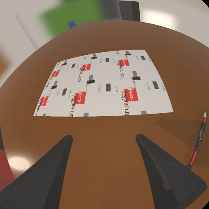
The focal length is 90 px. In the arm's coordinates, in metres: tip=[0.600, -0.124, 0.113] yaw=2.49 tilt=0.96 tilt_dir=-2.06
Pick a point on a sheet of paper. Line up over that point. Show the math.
Sheet of paper: at (104, 86)
Spot straight below the gripper: (109, 144)
Error right in the image ≈ -0.003 m
Error up in the image ≈ 0.111 m
Image right, in the arm's axes = (cos(yaw), sin(yaw)) = (cos(2.49), sin(2.49)) = (-0.795, 0.606)
Image up, in the arm's axes = (-sin(yaw), cos(yaw)) = (-0.606, -0.795)
Move = error right × image right + error up × image up = -0.003 × (-0.795, 0.606) + 0.111 × (-0.606, -0.795) = (-0.065, -0.090) m
New position = tip + move = (0.600, -0.124) + (-0.065, -0.090) = (0.535, -0.214) m
Length of the move = √((-0.065)² + (-0.090)²) = 0.111 m
Lined up before the move (within 0.02 m)? 0.111 ≥ 0.02, so no
